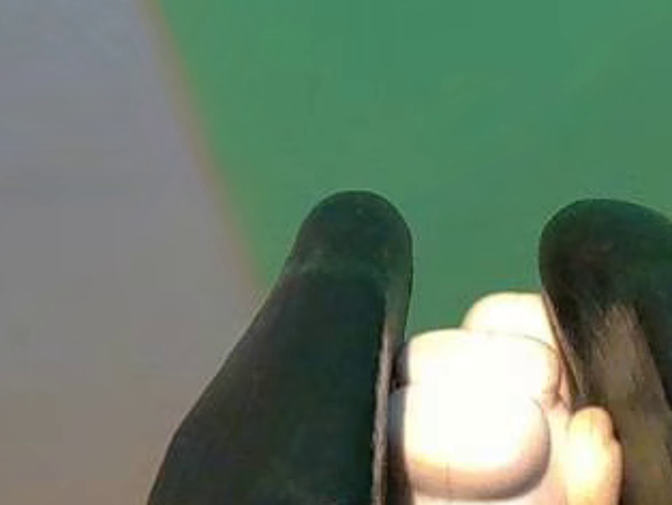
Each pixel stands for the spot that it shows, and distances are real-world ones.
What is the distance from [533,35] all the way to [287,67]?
0.063m

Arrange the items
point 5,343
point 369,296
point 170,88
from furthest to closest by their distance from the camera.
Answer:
point 5,343 → point 170,88 → point 369,296

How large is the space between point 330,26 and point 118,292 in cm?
10.8

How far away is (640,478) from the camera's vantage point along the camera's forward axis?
70 mm

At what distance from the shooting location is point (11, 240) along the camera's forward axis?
0.254 metres

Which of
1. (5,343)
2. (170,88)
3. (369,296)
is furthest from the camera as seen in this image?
(5,343)

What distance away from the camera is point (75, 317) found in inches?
10.75

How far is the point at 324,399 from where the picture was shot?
2.55 inches

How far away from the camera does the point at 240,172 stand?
0.236 meters

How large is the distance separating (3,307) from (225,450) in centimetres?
22.4

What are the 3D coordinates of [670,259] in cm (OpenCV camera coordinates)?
(3.0, 0.1, 7.7)

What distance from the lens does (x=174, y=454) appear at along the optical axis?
0.066 metres

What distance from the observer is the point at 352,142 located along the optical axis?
0.231 meters

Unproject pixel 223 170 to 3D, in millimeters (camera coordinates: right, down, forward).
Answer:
(-30, -22, 235)

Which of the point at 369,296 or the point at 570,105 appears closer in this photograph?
the point at 369,296

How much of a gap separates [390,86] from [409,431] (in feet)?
0.508

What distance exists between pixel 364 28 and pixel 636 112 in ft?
0.265

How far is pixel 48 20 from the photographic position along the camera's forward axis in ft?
0.699

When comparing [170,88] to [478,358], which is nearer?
[478,358]

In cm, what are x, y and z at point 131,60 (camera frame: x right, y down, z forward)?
(-5.1, -4.8, 22.0)

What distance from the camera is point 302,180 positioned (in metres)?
0.237

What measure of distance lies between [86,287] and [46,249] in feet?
0.056

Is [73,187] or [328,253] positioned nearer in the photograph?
[328,253]
